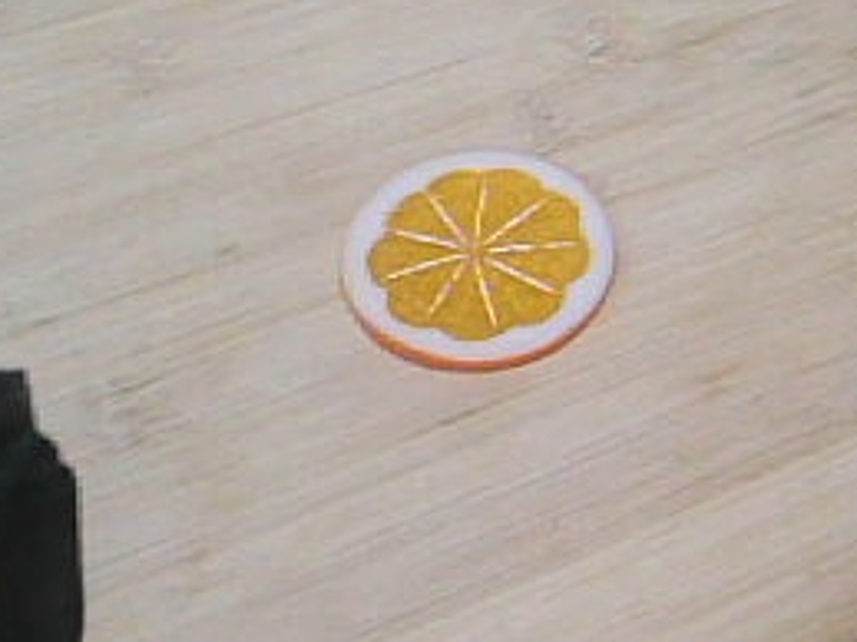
The true width of the orange slice is 6 centimeters.
